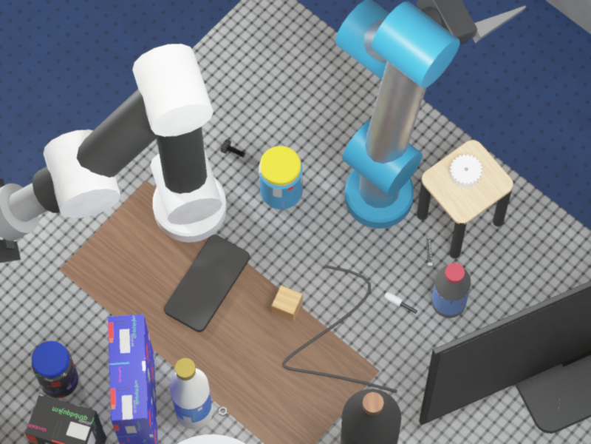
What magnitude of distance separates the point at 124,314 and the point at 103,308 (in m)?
0.037

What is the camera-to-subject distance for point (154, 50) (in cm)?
265.8

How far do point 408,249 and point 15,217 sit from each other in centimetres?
66.4

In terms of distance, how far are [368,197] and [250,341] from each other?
304mm

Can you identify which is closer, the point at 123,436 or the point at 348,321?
the point at 123,436

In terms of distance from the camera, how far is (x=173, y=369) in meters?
2.997

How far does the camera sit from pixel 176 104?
8.614ft

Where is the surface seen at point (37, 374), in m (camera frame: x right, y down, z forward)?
(-0.404, 0.239, 2.892)

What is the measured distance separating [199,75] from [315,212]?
1.642ft

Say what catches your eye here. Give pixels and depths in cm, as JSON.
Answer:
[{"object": "box", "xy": [132, 380], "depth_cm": 278.1}, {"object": "jar", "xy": [281, 177], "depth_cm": 299.9}]

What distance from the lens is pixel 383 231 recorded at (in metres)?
3.083

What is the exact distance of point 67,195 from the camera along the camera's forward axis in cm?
273.1

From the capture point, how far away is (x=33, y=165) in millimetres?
4142

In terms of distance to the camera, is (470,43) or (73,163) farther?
(470,43)

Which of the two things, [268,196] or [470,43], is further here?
[470,43]

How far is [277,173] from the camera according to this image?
118.20 inches

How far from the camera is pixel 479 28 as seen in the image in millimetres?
2888

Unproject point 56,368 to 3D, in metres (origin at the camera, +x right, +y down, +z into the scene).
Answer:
(-0.372, 0.228, 2.876)
